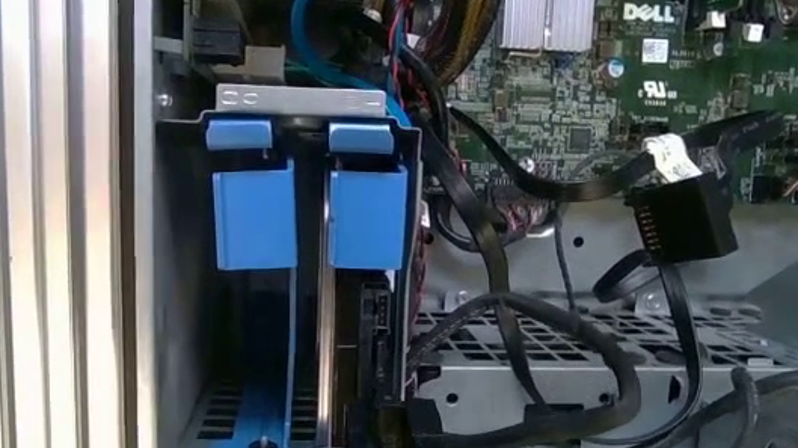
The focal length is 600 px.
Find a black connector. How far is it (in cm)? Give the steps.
Position in the image: (682, 216)
Opposite edges: (639, 232), (729, 211)
Apparent size = √((729 − 639)² + (232 − 211)²) = 92 px
Physical size ≈ 1.5 cm
Distance = focal length × physical size ÷ apparent size = 600 × 1.5 ÷ 92 = 9.8 cm
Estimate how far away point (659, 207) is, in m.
0.104
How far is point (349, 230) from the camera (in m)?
0.159
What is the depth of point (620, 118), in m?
0.298
